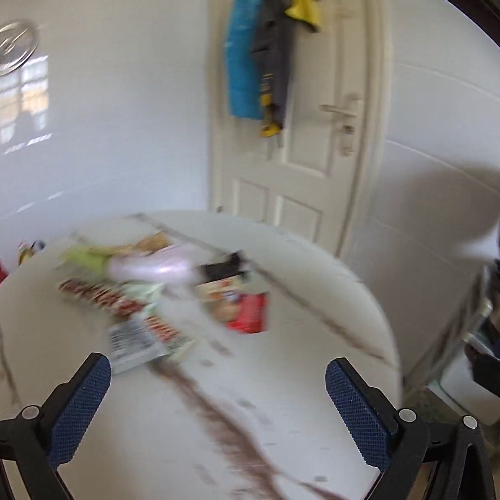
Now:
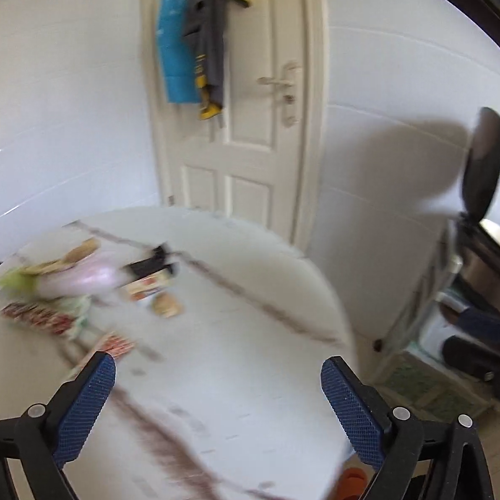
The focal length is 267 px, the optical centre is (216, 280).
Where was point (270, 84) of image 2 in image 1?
[331, 111]
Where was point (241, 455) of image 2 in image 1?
[300, 450]
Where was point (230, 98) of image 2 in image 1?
[291, 120]
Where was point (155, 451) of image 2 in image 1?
[219, 440]
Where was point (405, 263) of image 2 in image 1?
[438, 303]
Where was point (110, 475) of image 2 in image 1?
[169, 461]
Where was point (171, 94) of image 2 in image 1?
[234, 107]
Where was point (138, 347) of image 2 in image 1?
[207, 340]
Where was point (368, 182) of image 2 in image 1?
[414, 220]
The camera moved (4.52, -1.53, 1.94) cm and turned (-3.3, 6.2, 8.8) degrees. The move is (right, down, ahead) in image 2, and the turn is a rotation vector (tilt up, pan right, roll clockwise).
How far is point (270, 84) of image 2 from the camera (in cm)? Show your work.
Same point in image 1: (331, 111)
Lens distortion: too large to triangulate
Estimated depth ≈ 72.9 cm
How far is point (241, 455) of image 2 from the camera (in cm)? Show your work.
Same point in image 1: (300, 450)
Lens distortion: too large to triangulate
Estimated depth ≈ 15.8 cm
